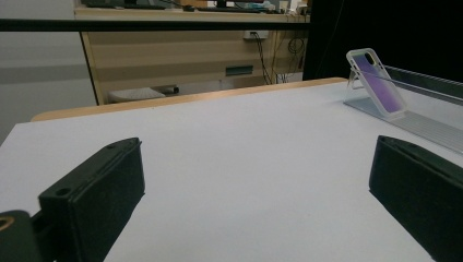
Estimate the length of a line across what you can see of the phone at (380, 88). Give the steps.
Real size ≈ 15.4 cm
Edge pixels: (356, 49), (398, 116)
Apparent size = √((398 − 356)² + (116 − 49)²) = 79 px
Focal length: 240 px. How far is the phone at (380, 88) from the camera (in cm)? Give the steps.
Distance = focal length × real size / apparent size = 240 × 15.4 / 79 = 46.8 cm
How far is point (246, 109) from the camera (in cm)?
44.0
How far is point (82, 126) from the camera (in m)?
0.36
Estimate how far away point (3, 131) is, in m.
1.17
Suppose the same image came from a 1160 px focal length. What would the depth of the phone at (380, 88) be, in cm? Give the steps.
Distance = focal length × real size / apparent size = 1160 × 15.4 / 79 = 226.1 cm
